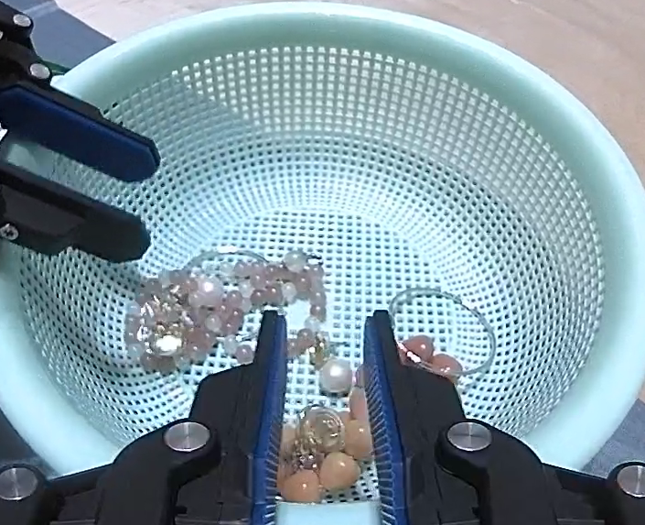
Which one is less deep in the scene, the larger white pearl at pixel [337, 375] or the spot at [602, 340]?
The spot at [602, 340]
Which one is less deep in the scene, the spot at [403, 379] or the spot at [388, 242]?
The spot at [403, 379]
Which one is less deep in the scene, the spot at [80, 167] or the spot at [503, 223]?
The spot at [80, 167]
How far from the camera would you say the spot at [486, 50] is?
0.204 m
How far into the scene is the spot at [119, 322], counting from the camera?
0.199 m
